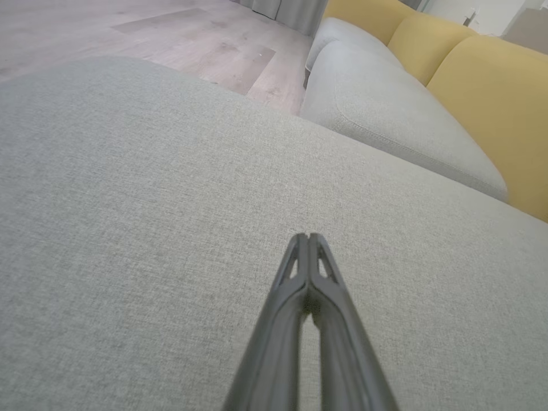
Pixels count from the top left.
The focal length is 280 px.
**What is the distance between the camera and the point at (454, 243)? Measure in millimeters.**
283 mm

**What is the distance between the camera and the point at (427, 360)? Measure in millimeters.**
179 mm

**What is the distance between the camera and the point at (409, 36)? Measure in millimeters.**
1979 mm

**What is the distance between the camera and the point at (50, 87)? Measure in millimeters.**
295 mm

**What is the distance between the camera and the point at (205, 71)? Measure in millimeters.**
1451 mm

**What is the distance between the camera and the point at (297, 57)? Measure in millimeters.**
2355 mm

